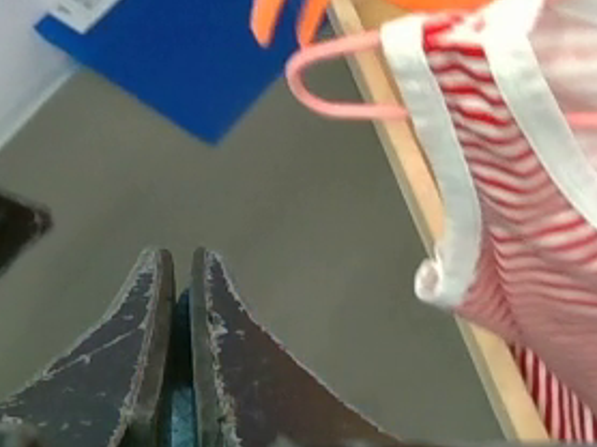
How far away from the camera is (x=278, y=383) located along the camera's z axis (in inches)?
3.55

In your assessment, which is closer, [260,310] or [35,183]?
[260,310]

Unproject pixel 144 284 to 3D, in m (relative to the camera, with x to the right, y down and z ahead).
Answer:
(-0.023, 0.009, 0.123)

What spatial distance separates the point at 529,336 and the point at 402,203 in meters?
0.284

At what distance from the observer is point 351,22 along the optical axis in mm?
695

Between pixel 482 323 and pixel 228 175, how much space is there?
0.355 m

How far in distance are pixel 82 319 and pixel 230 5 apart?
33.1 centimetres

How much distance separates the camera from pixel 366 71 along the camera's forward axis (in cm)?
66.9

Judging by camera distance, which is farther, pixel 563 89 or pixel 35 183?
pixel 35 183

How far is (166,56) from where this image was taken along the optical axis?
77.7 cm

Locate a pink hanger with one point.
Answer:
[342, 46]

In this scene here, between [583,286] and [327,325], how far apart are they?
314 mm

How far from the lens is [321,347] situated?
24.71 inches

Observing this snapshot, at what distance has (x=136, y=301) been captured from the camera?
115mm

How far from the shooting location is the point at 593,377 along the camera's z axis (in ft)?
1.353

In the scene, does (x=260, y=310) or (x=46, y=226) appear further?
(x=260, y=310)

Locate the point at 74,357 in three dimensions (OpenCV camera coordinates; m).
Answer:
(-0.026, 0.015, 0.095)

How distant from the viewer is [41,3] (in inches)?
31.84
